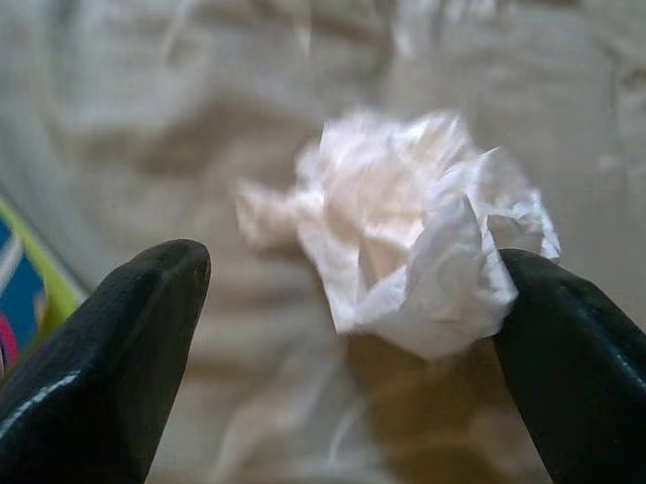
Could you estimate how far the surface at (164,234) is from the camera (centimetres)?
Its depth is about 13.9 centimetres.
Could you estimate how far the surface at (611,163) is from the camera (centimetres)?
Its depth is about 20.4 centimetres.
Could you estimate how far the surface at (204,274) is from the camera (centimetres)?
Its depth is about 9.9 centimetres.
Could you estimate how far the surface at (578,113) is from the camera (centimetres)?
Its depth is about 21.0 centimetres.
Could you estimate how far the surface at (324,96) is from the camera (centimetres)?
Its depth is about 17.4 centimetres.
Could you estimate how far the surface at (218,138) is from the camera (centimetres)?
Its depth is about 15.3 centimetres.
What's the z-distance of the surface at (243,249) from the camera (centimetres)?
It's roughly 14.0 centimetres from the lens.
